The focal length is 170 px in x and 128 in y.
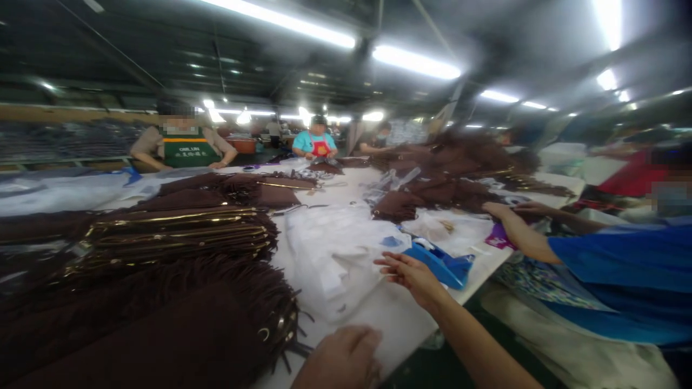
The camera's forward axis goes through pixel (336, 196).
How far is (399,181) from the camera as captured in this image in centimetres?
96.6

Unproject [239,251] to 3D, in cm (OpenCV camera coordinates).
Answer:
(-25.0, 18.7, 43.4)

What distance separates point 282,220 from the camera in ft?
2.206

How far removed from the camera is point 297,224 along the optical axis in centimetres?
57.6

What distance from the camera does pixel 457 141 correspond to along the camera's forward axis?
1965 mm

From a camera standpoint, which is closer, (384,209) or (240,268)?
(240,268)

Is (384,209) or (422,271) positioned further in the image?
(384,209)

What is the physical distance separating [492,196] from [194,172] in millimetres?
1885

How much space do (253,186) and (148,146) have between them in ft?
3.913

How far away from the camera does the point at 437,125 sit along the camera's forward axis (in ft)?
6.487

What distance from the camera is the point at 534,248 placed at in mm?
519

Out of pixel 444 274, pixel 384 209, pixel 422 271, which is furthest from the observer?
pixel 384 209

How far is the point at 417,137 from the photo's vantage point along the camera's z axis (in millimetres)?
4434

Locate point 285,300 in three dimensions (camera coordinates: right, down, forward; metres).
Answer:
(-0.097, 0.263, 0.323)

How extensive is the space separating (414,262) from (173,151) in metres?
1.906

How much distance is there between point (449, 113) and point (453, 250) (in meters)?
2.243

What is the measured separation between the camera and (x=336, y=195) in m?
0.931

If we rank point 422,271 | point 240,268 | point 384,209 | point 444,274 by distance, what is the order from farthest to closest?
1. point 384,209
2. point 444,274
3. point 240,268
4. point 422,271

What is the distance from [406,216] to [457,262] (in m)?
0.278

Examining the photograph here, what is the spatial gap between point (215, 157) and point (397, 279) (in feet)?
6.263

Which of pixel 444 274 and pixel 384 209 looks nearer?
pixel 444 274

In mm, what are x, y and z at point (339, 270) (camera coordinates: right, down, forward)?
(8, 254, 440)

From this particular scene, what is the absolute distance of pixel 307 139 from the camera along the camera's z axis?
6.406 ft
